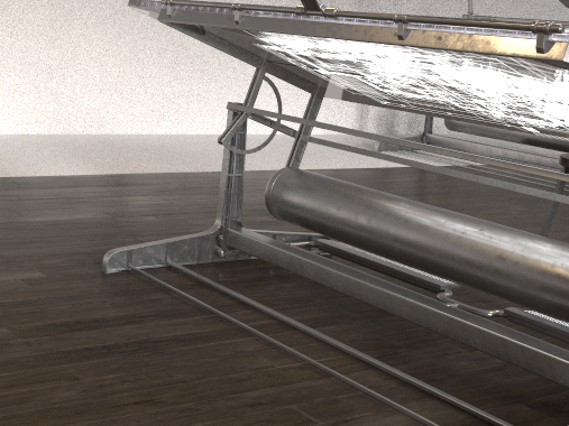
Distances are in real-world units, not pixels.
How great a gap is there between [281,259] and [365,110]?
5155 millimetres

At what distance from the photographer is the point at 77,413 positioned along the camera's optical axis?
2.18 meters

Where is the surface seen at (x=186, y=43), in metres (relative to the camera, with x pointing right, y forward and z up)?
(-0.71, 7.14, 1.23)

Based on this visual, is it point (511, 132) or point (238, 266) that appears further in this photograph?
point (511, 132)

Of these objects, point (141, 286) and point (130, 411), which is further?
point (141, 286)

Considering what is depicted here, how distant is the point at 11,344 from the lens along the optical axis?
8.41 feet

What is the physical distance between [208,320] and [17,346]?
59 centimetres

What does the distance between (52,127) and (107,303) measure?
12.8 ft

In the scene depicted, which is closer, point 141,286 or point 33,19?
point 141,286

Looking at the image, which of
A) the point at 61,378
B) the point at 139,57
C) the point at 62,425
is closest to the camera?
the point at 62,425

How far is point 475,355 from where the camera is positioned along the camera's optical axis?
2830 mm

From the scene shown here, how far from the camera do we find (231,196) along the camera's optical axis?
3.56 meters

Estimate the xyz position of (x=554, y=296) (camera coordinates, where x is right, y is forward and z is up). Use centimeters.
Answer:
(69, 258, -21)

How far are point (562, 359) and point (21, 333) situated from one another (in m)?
1.39

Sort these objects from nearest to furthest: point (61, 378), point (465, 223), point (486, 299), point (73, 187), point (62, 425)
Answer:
1. point (62, 425)
2. point (61, 378)
3. point (465, 223)
4. point (486, 299)
5. point (73, 187)

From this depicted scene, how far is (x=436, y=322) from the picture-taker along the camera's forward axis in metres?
2.74

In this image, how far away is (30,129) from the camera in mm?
6564

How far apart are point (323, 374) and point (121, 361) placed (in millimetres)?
514

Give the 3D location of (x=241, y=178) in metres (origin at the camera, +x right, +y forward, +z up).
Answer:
(-0.15, 3.57, 0.12)

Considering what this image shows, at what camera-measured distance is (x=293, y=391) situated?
7.95ft

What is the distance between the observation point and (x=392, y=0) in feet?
27.0

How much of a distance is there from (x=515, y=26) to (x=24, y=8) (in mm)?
4939

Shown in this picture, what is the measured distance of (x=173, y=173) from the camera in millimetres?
5461
